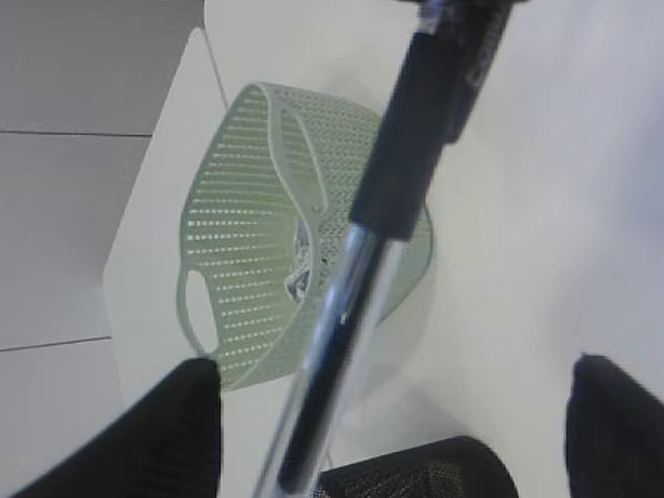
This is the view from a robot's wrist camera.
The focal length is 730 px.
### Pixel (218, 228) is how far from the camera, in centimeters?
57.8 centimeters.

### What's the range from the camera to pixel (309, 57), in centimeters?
56.2 centimeters.

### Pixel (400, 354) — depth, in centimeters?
48.2 centimeters.

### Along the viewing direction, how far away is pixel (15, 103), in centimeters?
127.5 centimeters.

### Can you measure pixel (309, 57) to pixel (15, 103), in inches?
34.9 inches.

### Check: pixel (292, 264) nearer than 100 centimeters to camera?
Yes.

